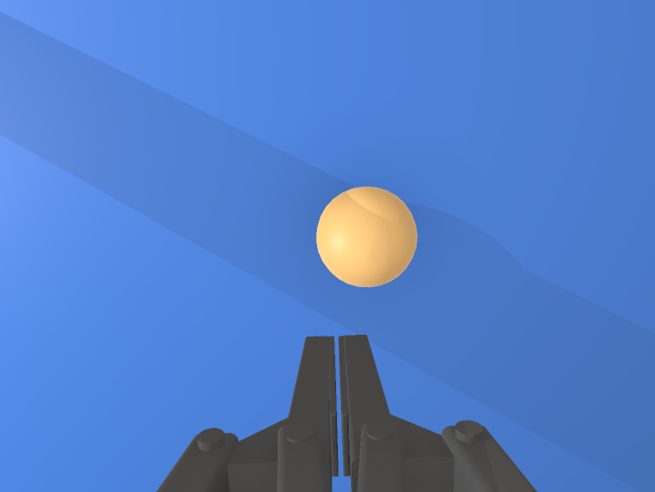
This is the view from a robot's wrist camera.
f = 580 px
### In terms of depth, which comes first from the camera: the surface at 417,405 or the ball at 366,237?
the ball at 366,237

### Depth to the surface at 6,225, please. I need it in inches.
approximately 10.8 inches

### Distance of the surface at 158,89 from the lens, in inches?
approximately 9.9 inches

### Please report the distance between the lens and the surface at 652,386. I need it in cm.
approximately 28.6 centimeters

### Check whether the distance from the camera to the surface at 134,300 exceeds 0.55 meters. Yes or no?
no

